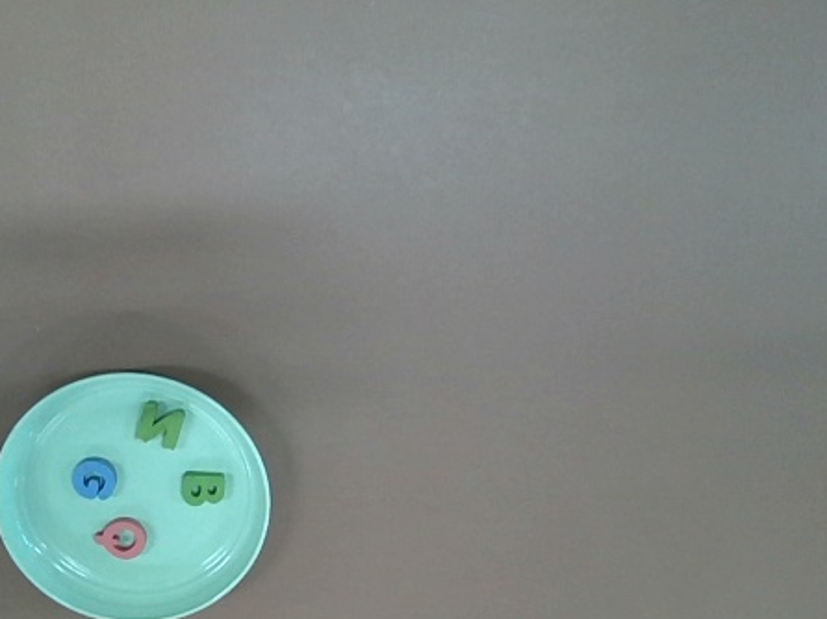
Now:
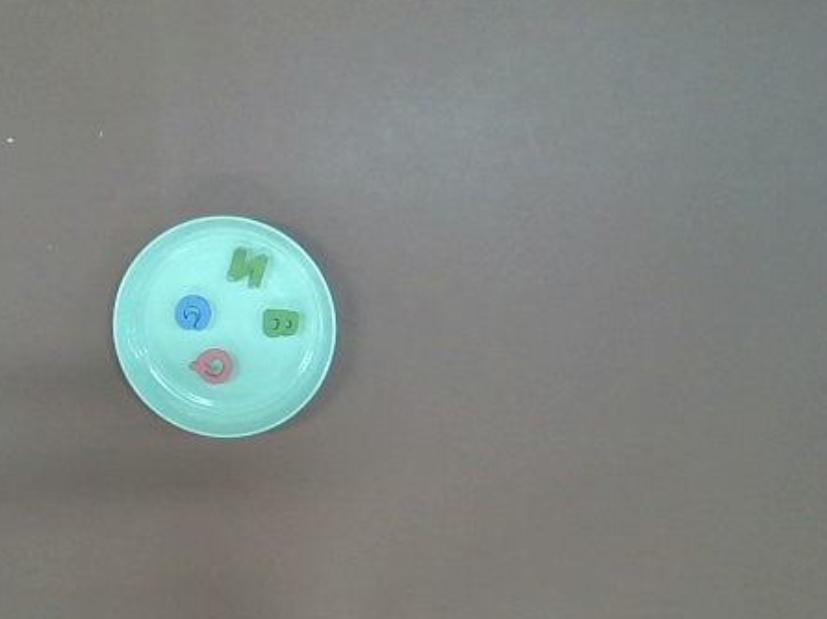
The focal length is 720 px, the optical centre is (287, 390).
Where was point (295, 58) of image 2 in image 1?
[212, 171]
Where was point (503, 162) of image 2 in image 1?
[472, 297]
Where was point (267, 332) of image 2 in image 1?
[188, 498]
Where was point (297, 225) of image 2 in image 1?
[220, 373]
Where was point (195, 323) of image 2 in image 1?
[98, 490]
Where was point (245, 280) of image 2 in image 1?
[158, 440]
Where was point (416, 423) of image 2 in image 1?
[367, 592]
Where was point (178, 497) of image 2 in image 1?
out of view
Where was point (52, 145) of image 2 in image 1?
out of view
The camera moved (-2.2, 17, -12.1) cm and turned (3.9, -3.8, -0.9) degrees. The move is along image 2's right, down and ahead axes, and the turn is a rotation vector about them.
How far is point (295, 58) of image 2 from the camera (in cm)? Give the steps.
Same point in image 1: (212, 171)
Lens distortion: small
With the camera's turn undone = (212, 171) rotated by (-3.9, 3.8, 0.9) degrees = (264, 224)
Parallax in y = 224 - 58 = 166 px
Pixels from centre = 224 - 390 = -166 px
Depth = (focal length * move down - pixels from centre * move ahead) / parallax = (720 * 17 - (-166) * (-12.1)) / 166 = (12240 - 2008.6) / 166 = 10231.4 / 166 = 61.6 cm
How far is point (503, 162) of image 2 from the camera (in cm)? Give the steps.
Same point in image 1: (472, 297)
Lens distortion: small
With the camera's turn undone = (472, 297) rotated by (-3.9, 3.8, 0.9) degrees = (524, 348)
Parallax in y = 348 - 162 = 186 px
Pixels from centre = 348 - 390 = -42 px
Depth = (focal length * move down - pixels from centre * move ahead) / parallax = (720 * 17 - (-42) * (-12.1)) / 186 = (12240 - 508.2) / 186 = 11731.8 / 186 = 63.1 cm
